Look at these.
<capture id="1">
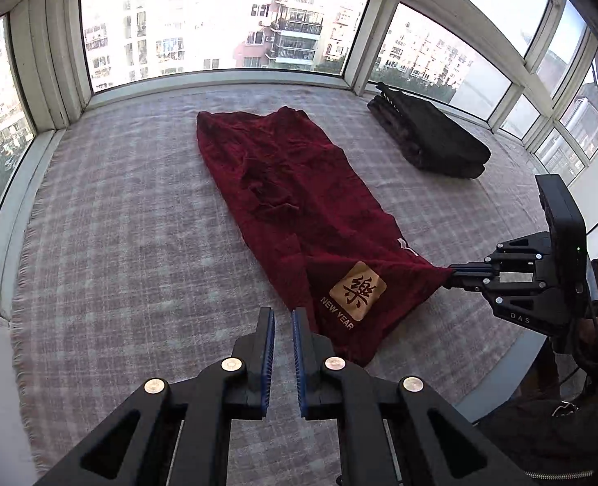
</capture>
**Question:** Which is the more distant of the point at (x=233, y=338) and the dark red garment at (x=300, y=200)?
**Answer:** the dark red garment at (x=300, y=200)

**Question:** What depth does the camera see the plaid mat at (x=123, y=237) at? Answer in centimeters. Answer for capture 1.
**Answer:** 24.2 cm

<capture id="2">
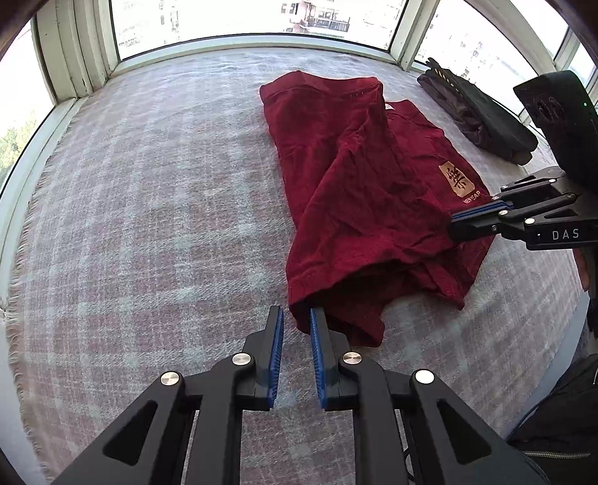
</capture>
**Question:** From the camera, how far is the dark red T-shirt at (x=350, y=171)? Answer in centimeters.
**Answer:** 16.7 cm

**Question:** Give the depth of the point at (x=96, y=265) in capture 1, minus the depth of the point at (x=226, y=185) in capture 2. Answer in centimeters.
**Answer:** 3.4 cm

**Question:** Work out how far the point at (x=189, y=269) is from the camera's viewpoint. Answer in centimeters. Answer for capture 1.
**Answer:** 24.5 cm

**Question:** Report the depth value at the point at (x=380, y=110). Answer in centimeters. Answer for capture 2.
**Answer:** 20.0 cm

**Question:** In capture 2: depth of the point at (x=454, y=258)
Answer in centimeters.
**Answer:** 16.8 cm

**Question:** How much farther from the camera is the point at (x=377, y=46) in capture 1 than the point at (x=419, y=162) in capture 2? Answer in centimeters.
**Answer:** 22.4 cm

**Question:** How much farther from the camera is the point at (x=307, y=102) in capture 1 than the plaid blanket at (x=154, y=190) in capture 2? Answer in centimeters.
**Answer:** 32.0 cm

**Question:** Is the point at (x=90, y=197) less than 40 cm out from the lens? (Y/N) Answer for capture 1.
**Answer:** Y

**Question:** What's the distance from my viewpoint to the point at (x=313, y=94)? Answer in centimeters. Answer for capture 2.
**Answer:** 20.5 cm

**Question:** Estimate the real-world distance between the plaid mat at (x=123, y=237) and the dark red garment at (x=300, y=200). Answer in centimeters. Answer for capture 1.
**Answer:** 22.1 cm

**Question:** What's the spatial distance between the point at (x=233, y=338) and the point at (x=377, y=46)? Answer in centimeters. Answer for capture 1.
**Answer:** 66.5 cm

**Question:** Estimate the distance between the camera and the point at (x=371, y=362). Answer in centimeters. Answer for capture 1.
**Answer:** 23.9 cm

